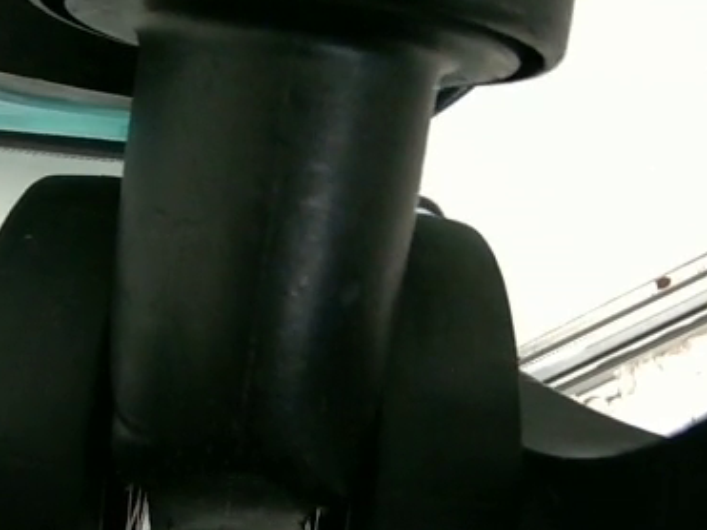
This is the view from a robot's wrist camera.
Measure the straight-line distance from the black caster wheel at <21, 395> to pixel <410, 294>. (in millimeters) 38
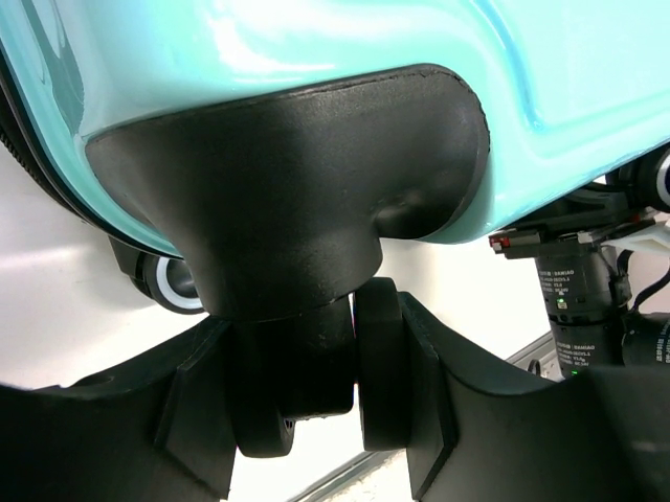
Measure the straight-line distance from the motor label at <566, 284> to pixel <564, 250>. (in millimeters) 29
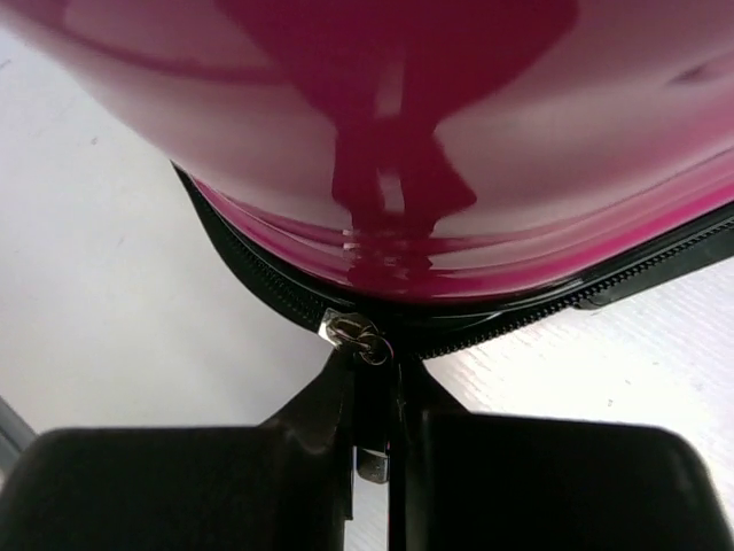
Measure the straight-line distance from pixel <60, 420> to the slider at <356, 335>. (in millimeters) 211
